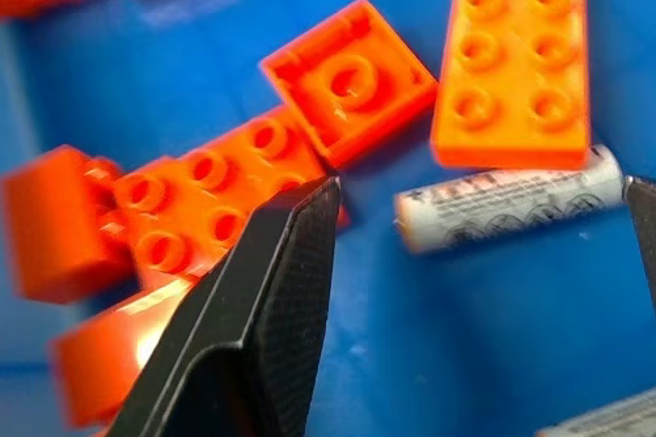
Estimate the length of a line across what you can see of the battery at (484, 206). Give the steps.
Real span ≈ 4.9 cm
Opposite edges: (397, 227), (621, 173)
Span in pixels = √((621 − 397)² + (227 − 173)²) = 230 px
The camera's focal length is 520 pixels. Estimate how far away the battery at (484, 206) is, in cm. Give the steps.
Depth = focal length × real span / span in pixels = 520 × 4.9 / 230 = 11.1 cm
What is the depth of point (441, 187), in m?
0.11
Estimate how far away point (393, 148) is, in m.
0.12
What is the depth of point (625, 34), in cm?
13.2
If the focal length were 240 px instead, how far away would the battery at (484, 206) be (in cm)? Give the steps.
Depth = focal length × real span / span in pixels = 240 × 4.9 / 230 = 5.1 cm
